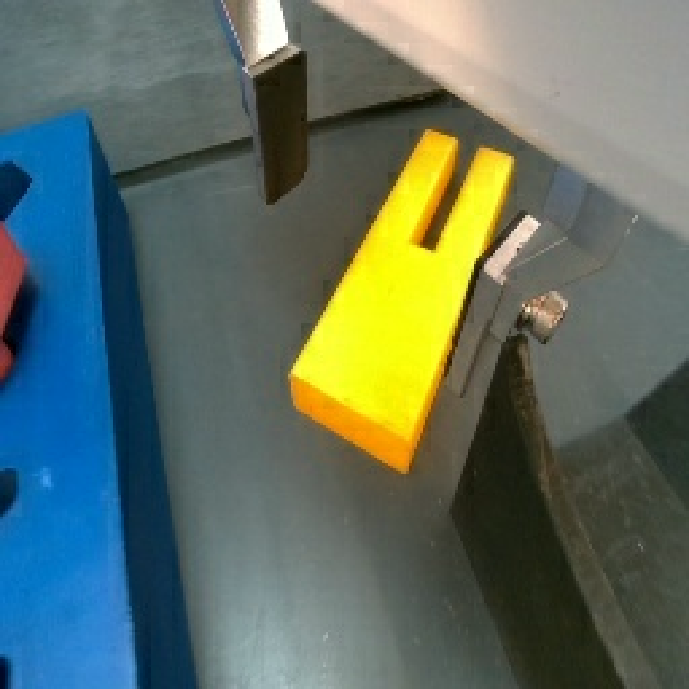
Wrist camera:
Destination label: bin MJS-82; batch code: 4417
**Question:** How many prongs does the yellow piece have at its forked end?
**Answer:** It has two prongs.

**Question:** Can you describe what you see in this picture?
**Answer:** A slotted block lies on a grey surface between metal gripper fingers, with a large blue piece with holes on the left and a dark curved object on the right.

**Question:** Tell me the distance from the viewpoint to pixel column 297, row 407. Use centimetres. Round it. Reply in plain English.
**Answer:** Estimated at 18 centimetres.

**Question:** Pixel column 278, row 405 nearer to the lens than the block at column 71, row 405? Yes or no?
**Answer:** No

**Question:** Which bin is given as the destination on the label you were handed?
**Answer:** Bin MJS-82

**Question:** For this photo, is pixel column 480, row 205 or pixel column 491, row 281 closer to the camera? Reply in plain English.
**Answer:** Pixel column 491, row 281.

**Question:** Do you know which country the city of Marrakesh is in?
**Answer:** Morocco

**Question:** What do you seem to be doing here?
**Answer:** I seem to be lining up my gripper to grasp the yellow block, or to have just let go of it.

